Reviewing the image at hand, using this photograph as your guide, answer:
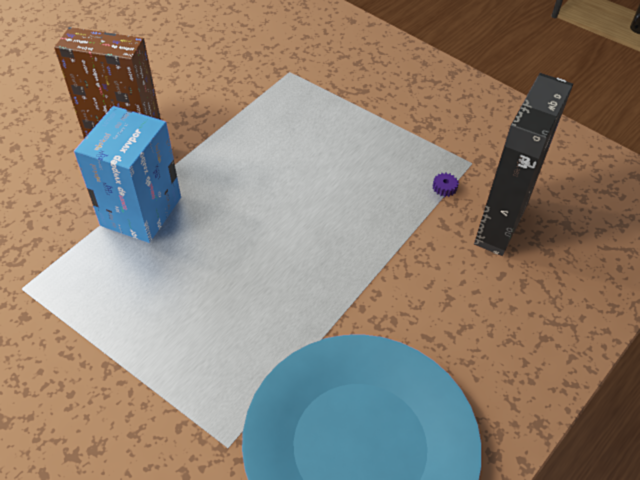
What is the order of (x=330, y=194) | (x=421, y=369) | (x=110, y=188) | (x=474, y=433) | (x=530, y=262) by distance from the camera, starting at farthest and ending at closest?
(x=330, y=194)
(x=530, y=262)
(x=110, y=188)
(x=421, y=369)
(x=474, y=433)

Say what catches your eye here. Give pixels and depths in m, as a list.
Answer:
- gear (445, 184): 0.844 m

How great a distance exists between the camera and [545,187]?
33.95 inches

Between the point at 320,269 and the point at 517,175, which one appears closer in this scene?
the point at 517,175

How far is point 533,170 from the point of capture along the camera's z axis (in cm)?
68.6

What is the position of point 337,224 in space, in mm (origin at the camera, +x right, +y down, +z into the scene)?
(20, -18, 817)

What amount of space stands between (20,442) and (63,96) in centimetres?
48.7

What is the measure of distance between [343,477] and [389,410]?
79mm

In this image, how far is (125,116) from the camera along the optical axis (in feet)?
2.45

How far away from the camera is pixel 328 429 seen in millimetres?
659

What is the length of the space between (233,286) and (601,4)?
2.16 m

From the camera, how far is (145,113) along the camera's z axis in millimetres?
803

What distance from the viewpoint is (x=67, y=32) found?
2.509 ft

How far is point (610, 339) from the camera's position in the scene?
73.1 centimetres

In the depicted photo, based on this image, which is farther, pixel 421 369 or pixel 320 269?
pixel 320 269

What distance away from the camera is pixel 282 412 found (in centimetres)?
66.2

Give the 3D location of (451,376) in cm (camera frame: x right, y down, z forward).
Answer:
(13.0, 13.5, 70.1)

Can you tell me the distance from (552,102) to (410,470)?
372mm
